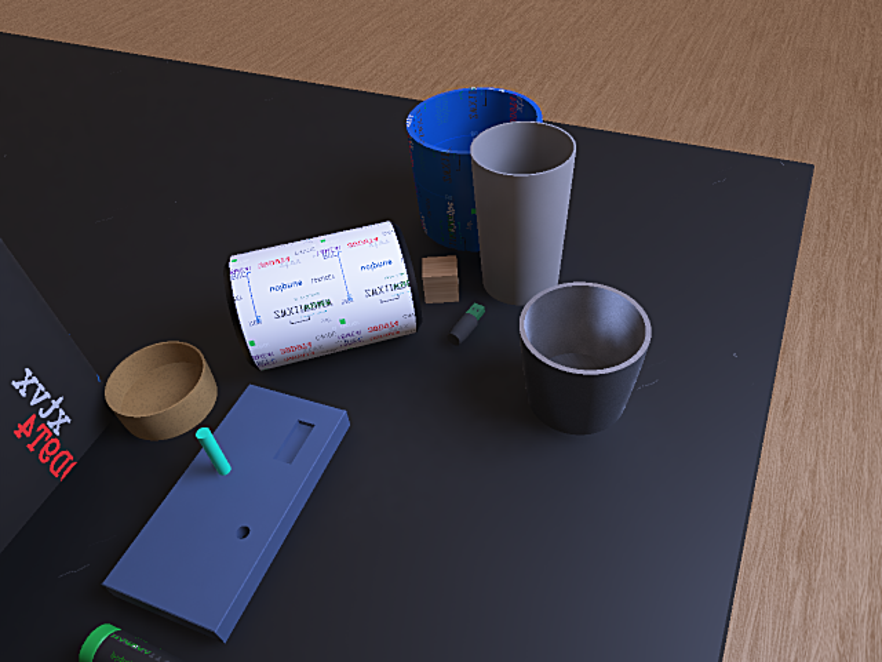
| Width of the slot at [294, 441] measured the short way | 1.2 cm |
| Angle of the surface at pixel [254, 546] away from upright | 89 deg |
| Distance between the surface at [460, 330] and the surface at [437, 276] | 4.4 cm |
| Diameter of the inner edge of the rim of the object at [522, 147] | 6.1 cm |
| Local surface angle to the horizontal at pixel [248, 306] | 44 deg |
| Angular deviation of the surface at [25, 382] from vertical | 0 deg |
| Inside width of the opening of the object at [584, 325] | 6.4 cm |
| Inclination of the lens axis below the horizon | 46 deg |
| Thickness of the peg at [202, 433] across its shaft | 0.7 cm |
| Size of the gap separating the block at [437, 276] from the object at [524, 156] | 1.7 cm |
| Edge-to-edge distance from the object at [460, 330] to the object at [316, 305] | 1.9 cm |
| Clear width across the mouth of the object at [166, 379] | 5.7 cm |
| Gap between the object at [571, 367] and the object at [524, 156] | 4.6 cm |
